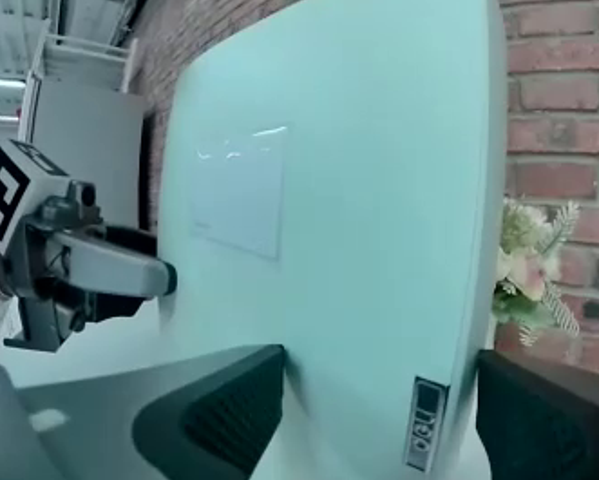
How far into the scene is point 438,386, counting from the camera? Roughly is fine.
6cm
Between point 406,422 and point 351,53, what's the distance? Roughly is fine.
11cm
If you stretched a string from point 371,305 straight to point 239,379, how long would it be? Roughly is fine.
4cm
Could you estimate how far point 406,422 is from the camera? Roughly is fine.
7cm
